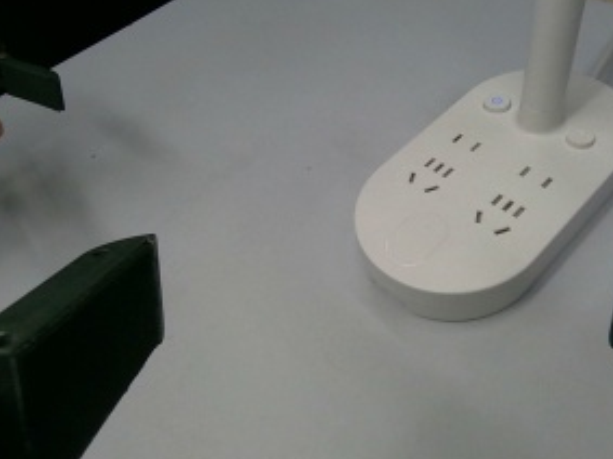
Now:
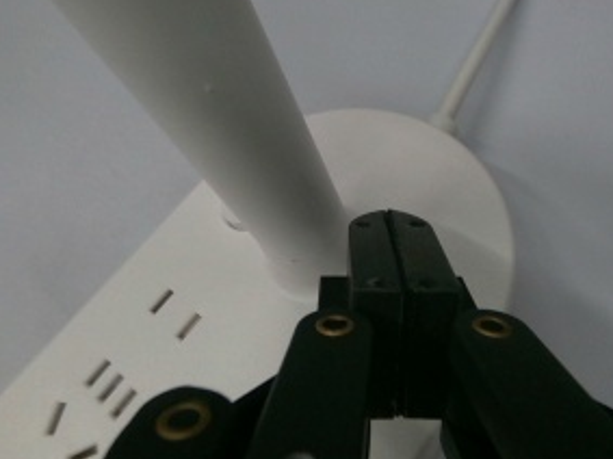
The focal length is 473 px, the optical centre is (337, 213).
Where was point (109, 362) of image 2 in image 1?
[435, 158]
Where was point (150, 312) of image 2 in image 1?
[452, 142]
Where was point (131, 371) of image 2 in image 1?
[448, 161]
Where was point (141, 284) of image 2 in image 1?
[444, 131]
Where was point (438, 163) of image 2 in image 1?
[598, 91]
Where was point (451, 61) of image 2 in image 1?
[587, 60]
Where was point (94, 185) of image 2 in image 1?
[364, 106]
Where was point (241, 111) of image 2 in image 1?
[571, 29]
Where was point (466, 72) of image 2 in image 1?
[598, 64]
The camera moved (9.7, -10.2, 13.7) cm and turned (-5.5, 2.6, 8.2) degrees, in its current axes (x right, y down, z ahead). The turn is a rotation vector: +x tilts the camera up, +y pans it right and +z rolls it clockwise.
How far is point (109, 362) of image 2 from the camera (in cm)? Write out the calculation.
Same point in image 1: (435, 158)
Lens distortion: small
Corrected for the turn = (435, 158) rotated by (5.5, -2.6, -8.2) degrees = (402, 100)
Parallax in x = 402 - 109 = 293 px
Pixels from centre = 402 - 337 = 65 px
Depth = (focal length * move right - pixels from centre * move ahead) / parallax = (473 * 9.7 - 65 * 13.7) / 293 = (4588.1 - 890.5) / 293 = 3697.6 / 293 = 12.6 cm
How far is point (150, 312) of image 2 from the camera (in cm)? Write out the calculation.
Same point in image 1: (452, 142)
Lens distortion: small
Corrected for the turn = (452, 142) rotated by (5.5, -2.6, -8.2) degrees = (417, 81)
Parallax in x = 417 - 150 = 267 px
Pixels from centre = 417 - 337 = 80 px
Depth = (focal length * move right - pixels from centre * move ahead) / parallax = (473 * 9.7 - 80 * 13.7) / 267 = (4588.1 - 1096) / 267 = 3492.1 / 267 = 13.1 cm
